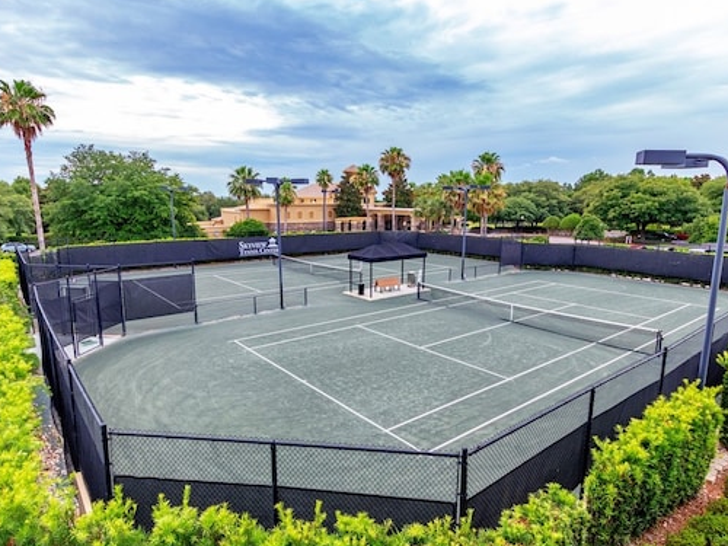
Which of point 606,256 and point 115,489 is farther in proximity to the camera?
point 606,256

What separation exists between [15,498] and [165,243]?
3195cm

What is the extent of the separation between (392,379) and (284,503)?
25.0 ft

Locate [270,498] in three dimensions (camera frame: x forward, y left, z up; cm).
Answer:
(573, 118, -284)

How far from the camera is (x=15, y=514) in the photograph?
4674mm

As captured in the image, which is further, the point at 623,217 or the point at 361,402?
the point at 623,217

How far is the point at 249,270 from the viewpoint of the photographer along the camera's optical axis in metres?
34.3

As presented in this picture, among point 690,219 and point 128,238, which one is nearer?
point 128,238

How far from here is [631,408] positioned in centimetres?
776

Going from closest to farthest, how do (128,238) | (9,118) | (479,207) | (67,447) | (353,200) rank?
(67,447), (9,118), (128,238), (479,207), (353,200)

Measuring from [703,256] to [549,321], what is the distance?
16172mm

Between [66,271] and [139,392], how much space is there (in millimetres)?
17976

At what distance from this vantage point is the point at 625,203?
188ft

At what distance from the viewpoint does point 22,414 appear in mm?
6972

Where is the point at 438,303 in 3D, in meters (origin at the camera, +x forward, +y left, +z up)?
(23.08, -3.90, -1.57)

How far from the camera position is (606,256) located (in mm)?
32599

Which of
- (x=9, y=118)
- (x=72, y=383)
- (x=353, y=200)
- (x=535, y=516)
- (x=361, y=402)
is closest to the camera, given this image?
(x=535, y=516)

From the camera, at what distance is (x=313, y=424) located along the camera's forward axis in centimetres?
1044

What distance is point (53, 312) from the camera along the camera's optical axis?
1386 centimetres

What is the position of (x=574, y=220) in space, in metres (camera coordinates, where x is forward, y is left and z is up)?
(64.99, -30.94, 7.72)

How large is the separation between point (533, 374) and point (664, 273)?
22.5 m

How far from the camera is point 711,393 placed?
7.27 meters

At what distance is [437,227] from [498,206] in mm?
20659
